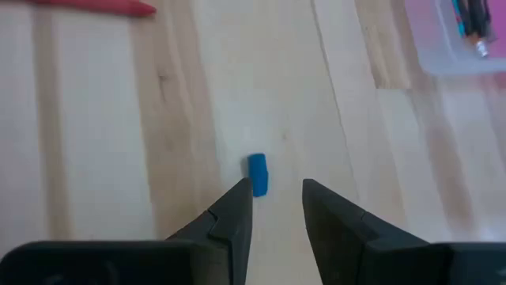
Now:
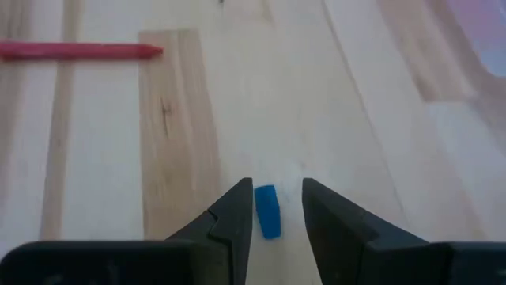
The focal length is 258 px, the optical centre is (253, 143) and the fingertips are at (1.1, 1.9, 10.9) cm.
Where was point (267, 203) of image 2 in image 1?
[258, 168]
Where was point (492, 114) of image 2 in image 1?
[419, 103]
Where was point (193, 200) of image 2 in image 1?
[193, 164]
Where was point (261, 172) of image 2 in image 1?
[251, 141]
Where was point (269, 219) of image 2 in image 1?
[260, 182]
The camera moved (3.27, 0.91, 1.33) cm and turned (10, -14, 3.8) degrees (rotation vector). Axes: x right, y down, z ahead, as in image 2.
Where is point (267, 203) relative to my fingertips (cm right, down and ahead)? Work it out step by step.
Match in image 1: (258, 168)
Lens distortion: small
Corrected for the turn = (258, 168) rotated by (-10, 14, -3.8) degrees = (327, 214)
Parallax in x = 327 − 267 = 60 px
Pixels from centre = 327 − 253 = 74 px
Depth = (focal length × move right − pixels from centre × move ahead) / parallax = (258 × 3.27 − 74 × 1.33) / 60 = (843.66 − 98.42) / 60 = 745.24 / 60 = 12.4 cm
Right of the camera = (x − centre x) × depth / focal length = (267 − 253) × 12.4 / 258 = 0.7 cm
Down from the camera = (y − centre y) × depth / focal length = (203 − 143) × 12.4 / 258 = 2.9 cm
Offset = (right, down, depth) − fingertips = (0.7, 2.9, 12.4) − (1.1, 1.9, 10.9) = (-0.4, 1.0, 1.5) cm
Between the fingers? maybe
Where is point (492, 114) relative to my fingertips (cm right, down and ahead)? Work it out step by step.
Match in image 1: (419, 103)
Lens distortion: small
Corrected for the turn = (419, 103) rotated by (-10, 14, -3.8) degrees = (520, 129)
Parallax in x = 520 − 492 = 28 px
Pixels from centre = 520 − 253 = 267 px
Depth = (focal length × move right − pixels from centre × move ahead) / parallax = (258 × 3.27 − 267 × 1.33) / 28 = (843.66 − 355.11) / 28 = 488.55 / 28 = 17.4 cm
Right of the camera ≈ 16.3 cm
Down from the camera ≈ -2.0 cm
Offset = (right, down, depth) − fingertips = (16.3, -2.0, 17.4) − (1.1, 1.9, 10.9) = (15.2, -3.9, 6.5) cm
Between the fingers? no
